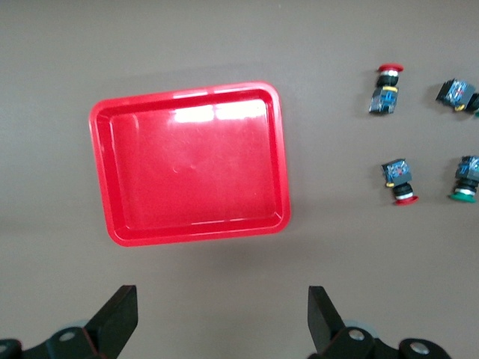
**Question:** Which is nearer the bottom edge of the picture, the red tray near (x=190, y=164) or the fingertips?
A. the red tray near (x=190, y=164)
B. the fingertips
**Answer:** B. the fingertips

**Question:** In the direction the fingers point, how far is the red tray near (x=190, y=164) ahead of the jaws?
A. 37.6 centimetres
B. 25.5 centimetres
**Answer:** A. 37.6 centimetres

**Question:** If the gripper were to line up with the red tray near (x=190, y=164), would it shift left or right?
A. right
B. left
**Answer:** B. left

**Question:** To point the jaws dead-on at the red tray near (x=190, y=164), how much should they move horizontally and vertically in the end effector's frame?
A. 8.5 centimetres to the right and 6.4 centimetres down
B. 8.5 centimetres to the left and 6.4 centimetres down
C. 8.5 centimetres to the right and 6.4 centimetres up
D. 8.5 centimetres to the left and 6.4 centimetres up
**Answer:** D. 8.5 centimetres to the left and 6.4 centimetres up

